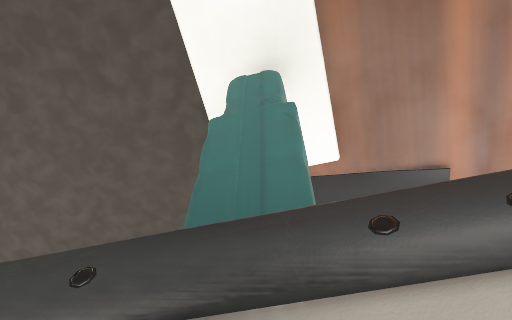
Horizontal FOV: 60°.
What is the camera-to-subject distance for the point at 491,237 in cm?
6.1

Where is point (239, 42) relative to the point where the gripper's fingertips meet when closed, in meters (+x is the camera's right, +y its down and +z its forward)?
(-0.009, -0.027, 0.012)

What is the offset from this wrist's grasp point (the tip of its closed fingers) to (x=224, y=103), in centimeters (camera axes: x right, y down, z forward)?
(-1.7, -0.2, 2.7)

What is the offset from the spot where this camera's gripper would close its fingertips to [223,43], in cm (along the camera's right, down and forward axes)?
(-1.6, -2.7, 1.2)

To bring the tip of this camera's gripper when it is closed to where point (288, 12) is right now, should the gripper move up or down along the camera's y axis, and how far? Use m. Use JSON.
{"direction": "up", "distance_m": 0.038}

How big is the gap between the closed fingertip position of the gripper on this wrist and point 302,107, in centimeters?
3.5

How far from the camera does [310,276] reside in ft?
0.21

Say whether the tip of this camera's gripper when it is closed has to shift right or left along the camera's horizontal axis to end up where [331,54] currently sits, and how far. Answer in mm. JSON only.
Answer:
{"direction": "right", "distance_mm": 33}

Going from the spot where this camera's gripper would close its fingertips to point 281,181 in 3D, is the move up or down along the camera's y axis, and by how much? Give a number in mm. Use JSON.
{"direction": "down", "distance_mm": 30}

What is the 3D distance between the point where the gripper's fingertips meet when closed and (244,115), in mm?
41

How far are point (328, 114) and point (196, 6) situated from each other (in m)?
0.08

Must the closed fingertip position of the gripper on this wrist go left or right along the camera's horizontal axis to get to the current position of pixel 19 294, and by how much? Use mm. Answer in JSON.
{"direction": "left", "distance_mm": 42}

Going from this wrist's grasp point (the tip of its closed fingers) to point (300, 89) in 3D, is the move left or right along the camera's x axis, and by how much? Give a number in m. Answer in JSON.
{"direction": "right", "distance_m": 0.019}

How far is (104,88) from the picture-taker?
1000 millimetres

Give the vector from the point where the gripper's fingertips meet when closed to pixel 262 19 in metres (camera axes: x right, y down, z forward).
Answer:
(0.001, -0.036, 0.007)

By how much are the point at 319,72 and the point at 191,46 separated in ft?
0.20

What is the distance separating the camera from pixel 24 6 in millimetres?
910

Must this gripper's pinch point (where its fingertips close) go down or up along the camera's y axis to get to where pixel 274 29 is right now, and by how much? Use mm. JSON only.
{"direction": "up", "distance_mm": 32}

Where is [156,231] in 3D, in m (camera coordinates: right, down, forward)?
(-0.274, 0.197, 1.211)

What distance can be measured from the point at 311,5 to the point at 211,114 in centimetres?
6.8
